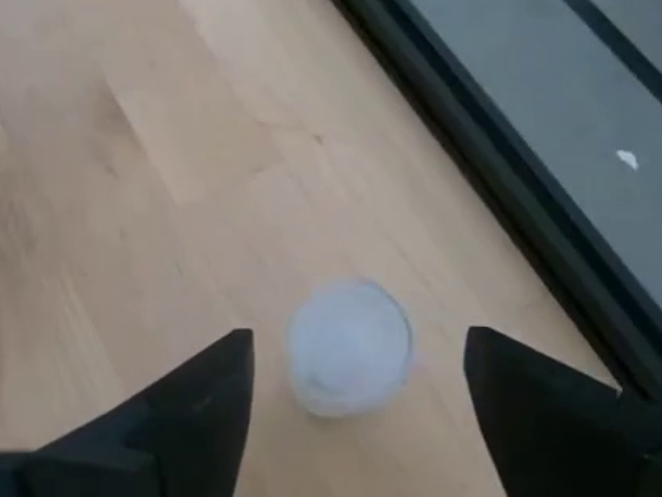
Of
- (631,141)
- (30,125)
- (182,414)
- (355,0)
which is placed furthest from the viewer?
(631,141)

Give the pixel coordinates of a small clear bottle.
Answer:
[345,349]

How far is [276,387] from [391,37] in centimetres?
15.6

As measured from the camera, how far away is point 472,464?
0.584 feet

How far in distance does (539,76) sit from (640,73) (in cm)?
23.9

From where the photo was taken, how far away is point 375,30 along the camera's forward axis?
0.231m

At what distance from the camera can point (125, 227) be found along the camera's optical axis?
7.80 inches

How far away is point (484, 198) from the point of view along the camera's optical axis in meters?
0.215

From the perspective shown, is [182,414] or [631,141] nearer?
[182,414]

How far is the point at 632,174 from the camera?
1.181m

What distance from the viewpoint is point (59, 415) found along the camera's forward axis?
170 millimetres

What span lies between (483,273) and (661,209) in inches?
45.92

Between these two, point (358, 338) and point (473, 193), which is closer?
point (358, 338)

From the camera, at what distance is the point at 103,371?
0.581 ft

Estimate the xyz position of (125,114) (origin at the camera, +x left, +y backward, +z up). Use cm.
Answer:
(9.0, -21.8, 5.8)

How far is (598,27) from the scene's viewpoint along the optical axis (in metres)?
1.319

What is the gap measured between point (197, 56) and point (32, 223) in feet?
0.341

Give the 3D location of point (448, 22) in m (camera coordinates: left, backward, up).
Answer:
(-0.296, -1.314, 0.573)
